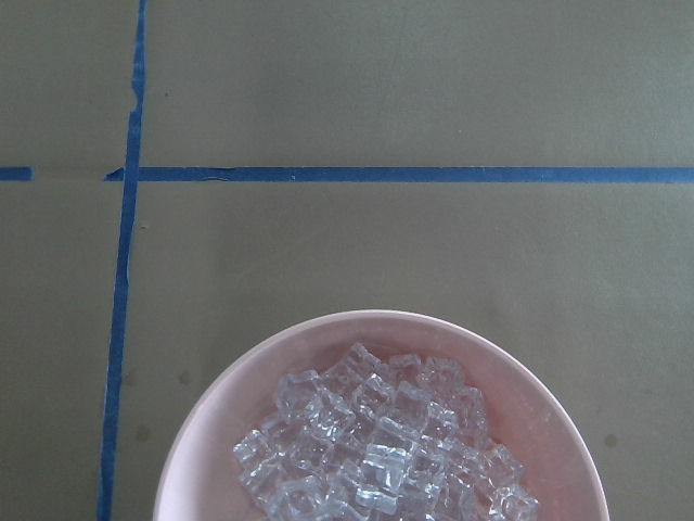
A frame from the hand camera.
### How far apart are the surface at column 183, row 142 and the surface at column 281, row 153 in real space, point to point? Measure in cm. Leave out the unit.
7.0

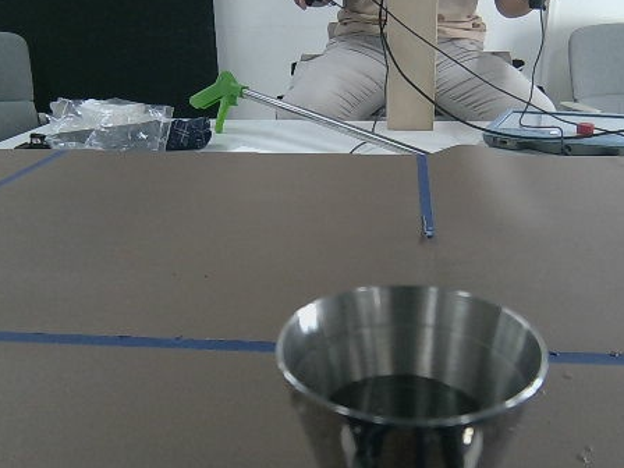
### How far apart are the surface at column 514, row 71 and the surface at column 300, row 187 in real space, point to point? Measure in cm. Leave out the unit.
110.3

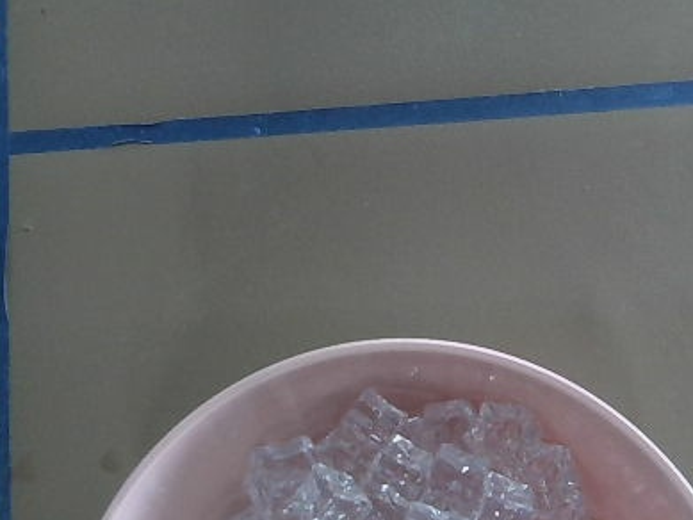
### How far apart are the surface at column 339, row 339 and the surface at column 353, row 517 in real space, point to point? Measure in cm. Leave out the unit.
7.8

